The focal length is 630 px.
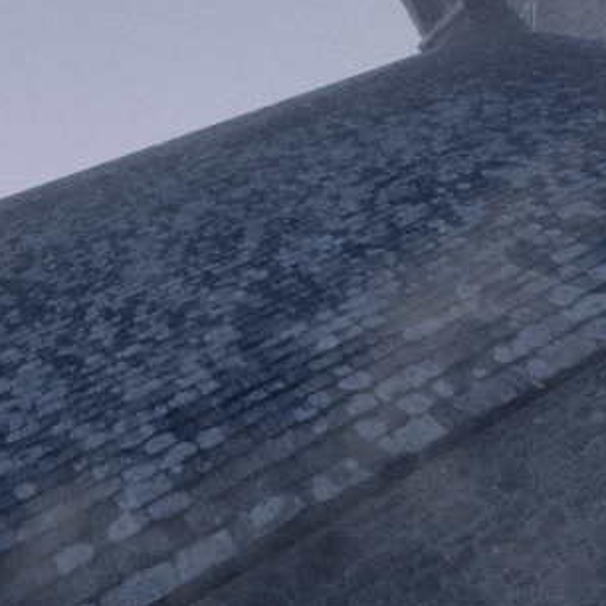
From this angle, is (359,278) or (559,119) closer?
(359,278)

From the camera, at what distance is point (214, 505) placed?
6.18 metres

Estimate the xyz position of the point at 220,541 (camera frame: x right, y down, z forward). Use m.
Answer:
(-0.79, 2.16, 5.87)

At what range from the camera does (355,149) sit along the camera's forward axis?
481 inches

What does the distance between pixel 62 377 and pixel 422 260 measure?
514cm

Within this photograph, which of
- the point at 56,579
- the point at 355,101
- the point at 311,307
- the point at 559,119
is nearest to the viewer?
the point at 56,579

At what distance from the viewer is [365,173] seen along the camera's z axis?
1144 centimetres

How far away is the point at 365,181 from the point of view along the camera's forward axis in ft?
36.8

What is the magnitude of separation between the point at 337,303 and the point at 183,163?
575 centimetres

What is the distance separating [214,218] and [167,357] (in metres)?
3.45

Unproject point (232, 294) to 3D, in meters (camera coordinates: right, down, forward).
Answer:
(-1.02, -0.14, 8.83)

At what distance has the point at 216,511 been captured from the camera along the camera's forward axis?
6.13m

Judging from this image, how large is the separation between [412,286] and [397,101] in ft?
21.8

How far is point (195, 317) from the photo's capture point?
844 cm

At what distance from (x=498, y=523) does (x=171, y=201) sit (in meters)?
7.31

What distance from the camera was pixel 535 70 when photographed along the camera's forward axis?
1473 centimetres

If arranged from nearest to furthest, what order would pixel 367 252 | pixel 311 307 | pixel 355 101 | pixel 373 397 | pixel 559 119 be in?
pixel 373 397 → pixel 311 307 → pixel 367 252 → pixel 559 119 → pixel 355 101

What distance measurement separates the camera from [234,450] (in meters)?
6.70

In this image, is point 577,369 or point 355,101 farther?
point 355,101

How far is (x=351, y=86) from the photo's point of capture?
1514cm

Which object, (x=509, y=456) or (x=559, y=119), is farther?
(x=559, y=119)

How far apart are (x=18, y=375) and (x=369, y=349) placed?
4.40 metres

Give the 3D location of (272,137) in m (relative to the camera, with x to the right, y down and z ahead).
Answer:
(-0.70, -3.48, 13.20)
